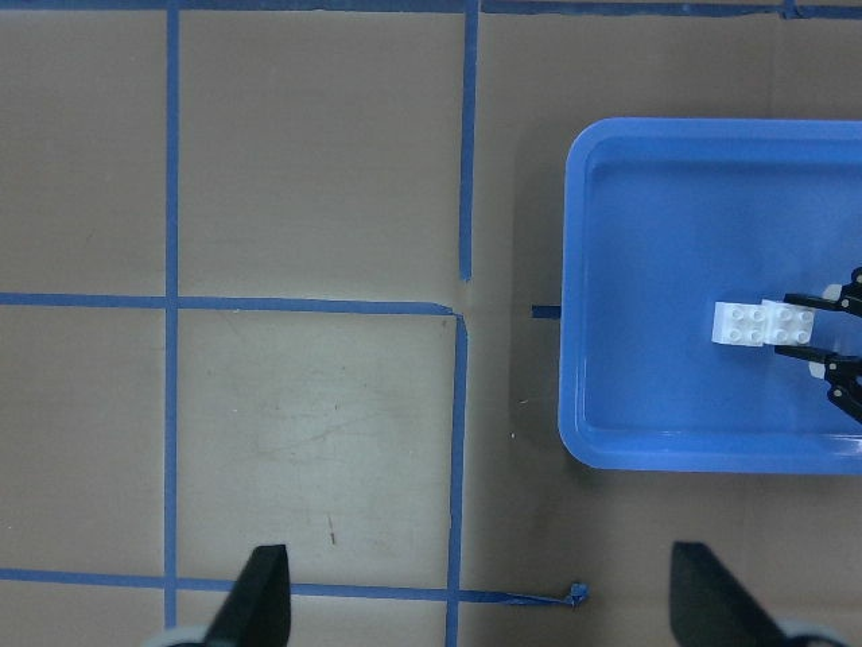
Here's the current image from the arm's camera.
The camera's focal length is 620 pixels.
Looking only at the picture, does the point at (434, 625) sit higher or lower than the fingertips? lower
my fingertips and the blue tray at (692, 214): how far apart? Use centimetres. around 41.5 cm
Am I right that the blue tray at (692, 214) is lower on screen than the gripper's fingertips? no
